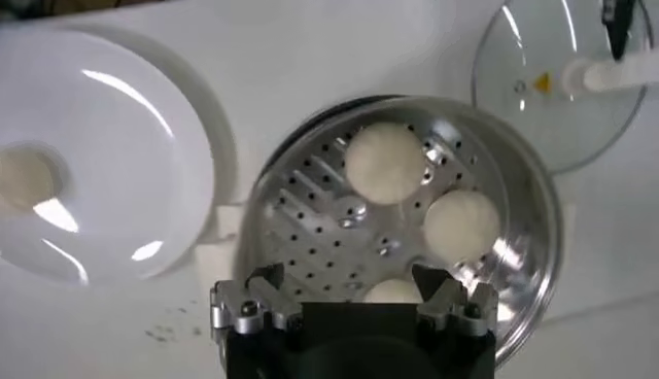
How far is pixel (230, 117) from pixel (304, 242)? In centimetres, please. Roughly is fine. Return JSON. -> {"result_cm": 21}
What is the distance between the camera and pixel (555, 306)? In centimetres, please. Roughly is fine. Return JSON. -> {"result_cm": 61}
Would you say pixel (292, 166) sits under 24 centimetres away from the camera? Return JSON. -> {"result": false}
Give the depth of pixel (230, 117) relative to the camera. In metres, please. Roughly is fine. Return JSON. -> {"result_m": 0.45}
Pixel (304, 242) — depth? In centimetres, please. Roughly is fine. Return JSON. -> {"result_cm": 35}
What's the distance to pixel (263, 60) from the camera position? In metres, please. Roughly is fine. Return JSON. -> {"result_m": 0.44}
